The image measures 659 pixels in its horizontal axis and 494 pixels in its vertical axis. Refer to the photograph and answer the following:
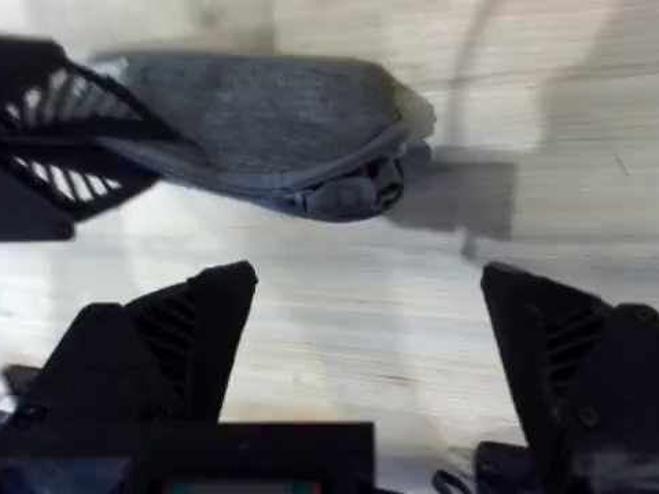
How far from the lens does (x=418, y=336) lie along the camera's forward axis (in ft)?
1.123

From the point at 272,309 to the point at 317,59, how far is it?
185mm

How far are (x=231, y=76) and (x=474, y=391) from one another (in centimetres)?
25.4

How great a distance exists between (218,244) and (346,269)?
0.101m

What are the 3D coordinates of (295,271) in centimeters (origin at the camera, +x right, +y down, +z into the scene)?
(-2.4, 1.7, 36.0)

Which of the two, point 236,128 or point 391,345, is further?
point 391,345

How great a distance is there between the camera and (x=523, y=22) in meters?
0.240

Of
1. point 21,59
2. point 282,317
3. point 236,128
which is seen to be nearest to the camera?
point 21,59

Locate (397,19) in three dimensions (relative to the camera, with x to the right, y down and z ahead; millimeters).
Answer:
(36, -121, 264)

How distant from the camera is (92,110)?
24.4 cm

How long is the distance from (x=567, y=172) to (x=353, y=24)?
142 mm

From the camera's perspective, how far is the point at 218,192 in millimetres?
246

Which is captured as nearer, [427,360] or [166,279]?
[427,360]

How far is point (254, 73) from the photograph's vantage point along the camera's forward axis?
0.857ft

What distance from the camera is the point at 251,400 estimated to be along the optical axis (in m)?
0.435

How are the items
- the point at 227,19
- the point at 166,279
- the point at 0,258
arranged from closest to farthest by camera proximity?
the point at 227,19 → the point at 166,279 → the point at 0,258

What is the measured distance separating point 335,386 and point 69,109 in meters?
0.261

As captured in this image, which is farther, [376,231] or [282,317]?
[282,317]

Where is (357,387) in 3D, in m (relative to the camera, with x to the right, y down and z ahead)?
(0.022, 0.107, 0.383)

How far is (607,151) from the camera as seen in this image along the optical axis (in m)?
0.249

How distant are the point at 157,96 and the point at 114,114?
3.4 centimetres

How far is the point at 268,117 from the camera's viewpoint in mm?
244

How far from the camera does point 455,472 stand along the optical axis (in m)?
0.378
